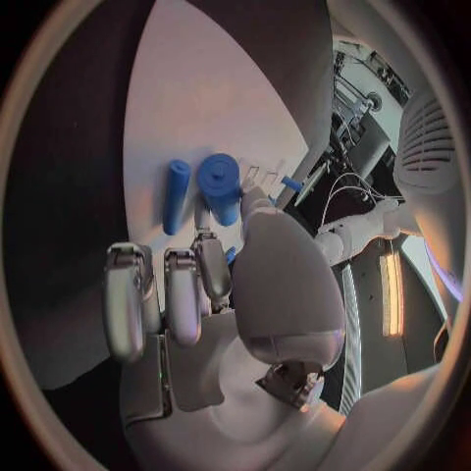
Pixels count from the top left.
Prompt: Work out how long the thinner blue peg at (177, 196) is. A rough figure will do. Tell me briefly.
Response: 2 inches end to end.

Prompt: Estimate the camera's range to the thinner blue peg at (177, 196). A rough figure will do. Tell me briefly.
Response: 3 inches.

